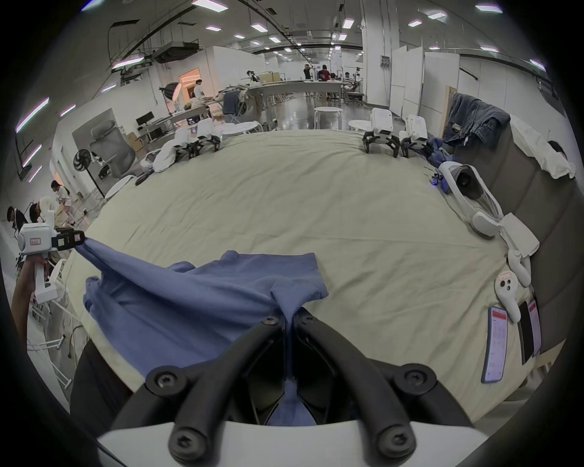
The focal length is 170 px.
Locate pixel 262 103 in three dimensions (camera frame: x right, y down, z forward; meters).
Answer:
(-0.411, -1.803, 1.934)

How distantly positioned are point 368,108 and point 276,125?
125.24 inches

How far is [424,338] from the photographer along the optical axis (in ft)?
0.602

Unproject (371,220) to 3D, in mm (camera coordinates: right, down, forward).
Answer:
(174, -30, 353)

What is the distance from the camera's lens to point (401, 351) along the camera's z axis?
18.1 centimetres

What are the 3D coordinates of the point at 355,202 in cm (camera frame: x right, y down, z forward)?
(15.2, -7.7, 39.7)

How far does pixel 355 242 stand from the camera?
1.047 ft

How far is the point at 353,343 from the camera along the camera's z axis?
0.204 meters

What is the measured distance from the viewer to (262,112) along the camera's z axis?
2.060 m

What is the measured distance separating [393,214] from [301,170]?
30.3 centimetres

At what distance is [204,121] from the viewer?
0.731 meters

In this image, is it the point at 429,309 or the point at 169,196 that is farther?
the point at 169,196

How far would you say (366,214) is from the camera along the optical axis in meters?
0.367

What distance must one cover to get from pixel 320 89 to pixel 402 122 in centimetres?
259.0

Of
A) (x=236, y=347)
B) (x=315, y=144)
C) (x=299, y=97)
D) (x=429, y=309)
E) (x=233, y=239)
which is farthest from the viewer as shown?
(x=299, y=97)

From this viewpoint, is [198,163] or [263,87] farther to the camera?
[263,87]

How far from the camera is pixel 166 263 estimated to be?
0.322 m

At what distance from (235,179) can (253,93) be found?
6.421 ft

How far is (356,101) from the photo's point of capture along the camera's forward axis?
170.50 inches

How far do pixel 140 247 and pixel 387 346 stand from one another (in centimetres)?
60.4

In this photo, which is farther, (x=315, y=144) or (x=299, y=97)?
(x=299, y=97)

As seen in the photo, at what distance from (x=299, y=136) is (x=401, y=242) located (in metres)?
0.701

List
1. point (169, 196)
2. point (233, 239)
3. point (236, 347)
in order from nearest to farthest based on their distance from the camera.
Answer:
point (236, 347)
point (233, 239)
point (169, 196)
